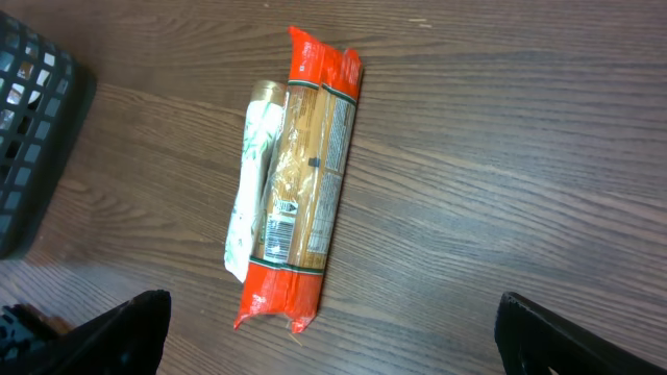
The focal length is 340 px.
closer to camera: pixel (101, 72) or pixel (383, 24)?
Pixel (383, 24)
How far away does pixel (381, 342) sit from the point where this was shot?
323 millimeters
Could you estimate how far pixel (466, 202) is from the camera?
320 millimeters
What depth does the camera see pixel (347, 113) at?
359 millimeters
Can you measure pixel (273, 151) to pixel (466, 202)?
197 millimeters
